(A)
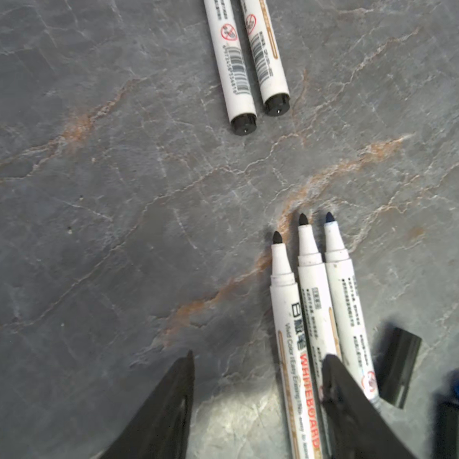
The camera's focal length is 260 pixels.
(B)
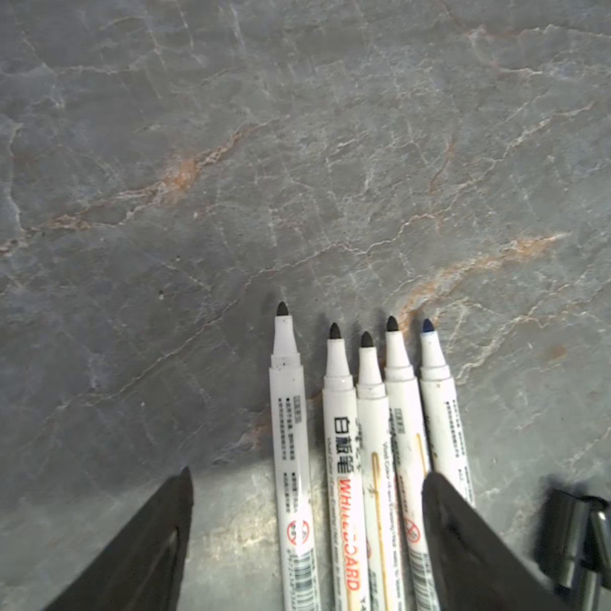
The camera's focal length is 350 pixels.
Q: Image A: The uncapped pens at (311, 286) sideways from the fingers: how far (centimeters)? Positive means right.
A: 3.0
